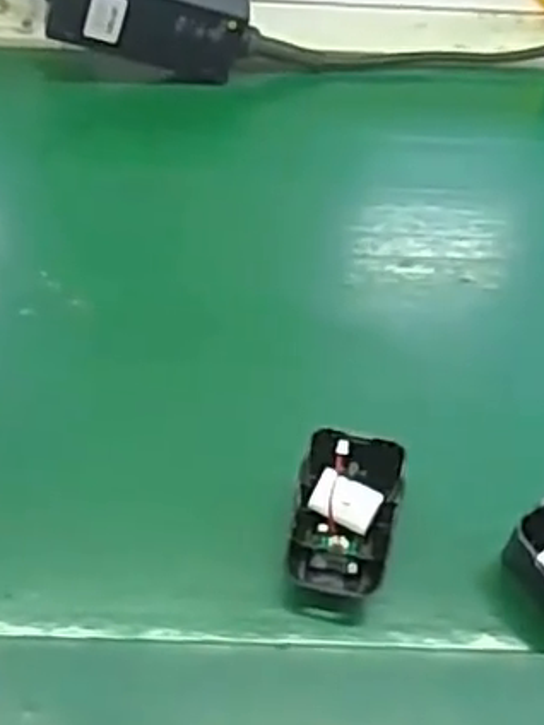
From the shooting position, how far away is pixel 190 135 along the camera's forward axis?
0.695 metres

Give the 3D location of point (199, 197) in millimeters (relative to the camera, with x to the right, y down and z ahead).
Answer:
(-50, -113, 702)

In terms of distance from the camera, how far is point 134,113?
2.261 ft

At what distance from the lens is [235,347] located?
0.726 meters

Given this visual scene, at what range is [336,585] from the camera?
1.406ft

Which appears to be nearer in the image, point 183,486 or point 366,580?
point 366,580

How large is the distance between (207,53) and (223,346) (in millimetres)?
202

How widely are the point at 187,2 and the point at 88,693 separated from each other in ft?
1.324

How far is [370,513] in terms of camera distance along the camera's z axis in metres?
0.438

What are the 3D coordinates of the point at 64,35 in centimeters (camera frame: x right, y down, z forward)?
(-12.5, -19.5, 61.4)

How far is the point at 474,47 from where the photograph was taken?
67.3cm

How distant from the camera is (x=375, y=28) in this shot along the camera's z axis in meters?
0.668

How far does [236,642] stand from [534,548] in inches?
5.09

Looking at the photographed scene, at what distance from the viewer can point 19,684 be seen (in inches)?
15.42

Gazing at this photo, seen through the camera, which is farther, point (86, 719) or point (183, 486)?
point (183, 486)

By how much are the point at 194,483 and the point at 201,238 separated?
173mm

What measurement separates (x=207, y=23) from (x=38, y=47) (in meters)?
0.113

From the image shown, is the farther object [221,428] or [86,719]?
[221,428]

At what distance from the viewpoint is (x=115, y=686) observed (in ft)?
1.305

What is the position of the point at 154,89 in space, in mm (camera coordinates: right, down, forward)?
(-79, -183, 691)

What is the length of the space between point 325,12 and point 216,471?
0.317m
